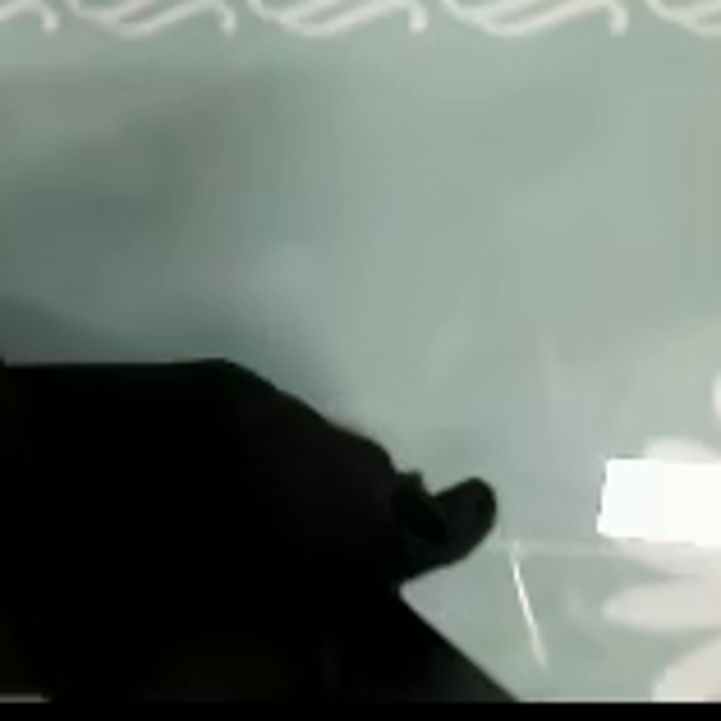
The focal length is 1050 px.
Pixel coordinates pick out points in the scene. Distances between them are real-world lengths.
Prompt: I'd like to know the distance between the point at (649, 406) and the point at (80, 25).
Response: The Euclidean distance from the point at (649, 406) to the point at (80, 25) measures 15.0 cm.

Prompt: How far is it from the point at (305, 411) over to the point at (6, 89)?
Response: A straight line from the point at (305, 411) to the point at (6, 89) would be 9.8 cm long.

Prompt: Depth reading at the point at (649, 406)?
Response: The z-distance from the camera to the point at (649, 406) is 24.5 cm.

